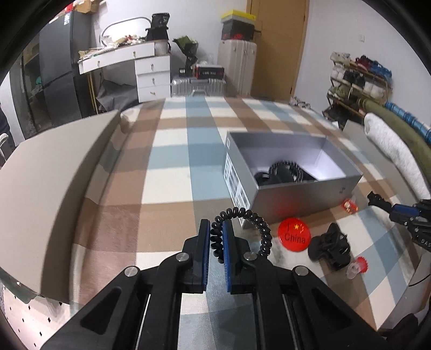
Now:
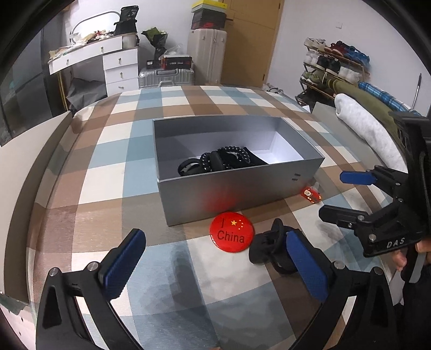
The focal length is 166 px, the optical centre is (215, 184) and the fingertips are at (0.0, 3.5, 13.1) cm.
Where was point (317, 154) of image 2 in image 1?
[357, 171]
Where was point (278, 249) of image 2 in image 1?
[336, 247]
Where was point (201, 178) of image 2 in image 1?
[279, 188]
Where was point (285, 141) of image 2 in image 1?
[329, 159]
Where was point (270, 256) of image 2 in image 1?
[327, 254]
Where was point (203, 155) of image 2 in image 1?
[271, 168]
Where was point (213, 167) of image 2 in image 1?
[283, 179]
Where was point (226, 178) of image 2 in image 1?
[295, 190]
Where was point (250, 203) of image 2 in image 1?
[306, 211]
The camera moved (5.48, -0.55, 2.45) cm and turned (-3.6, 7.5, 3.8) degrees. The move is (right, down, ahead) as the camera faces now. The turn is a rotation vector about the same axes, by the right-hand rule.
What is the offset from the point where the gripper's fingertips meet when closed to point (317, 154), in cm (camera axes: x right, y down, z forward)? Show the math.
Match in image 1: (357, 171)
Lens distortion: too large to triangulate
Estimated depth: about 17.4 cm
Right of the camera: about 12.6 cm
Down from the camera: about -3.7 cm
From the fingertips = (right, down, depth) - fingertips = (12.6, -3.7, 17.4) - (0.0, 3.5, 13.1) = (12.6, -7.2, 4.3) cm
Would closing now pinch that exact spot? no
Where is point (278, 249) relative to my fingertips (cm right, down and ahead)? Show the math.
Match in image 1: (336, 247)
Lens distortion: too large to triangulate
Estimated depth: about 12.1 cm
Right of the camera: about 5.1 cm
Down from the camera: about 5.3 cm
From the fingertips = (right, down, depth) - fingertips = (5.1, 5.3, 12.1) - (0.0, 3.5, 13.1) = (5.1, 1.8, -1.0) cm
Would closing now pinch that exact spot? no
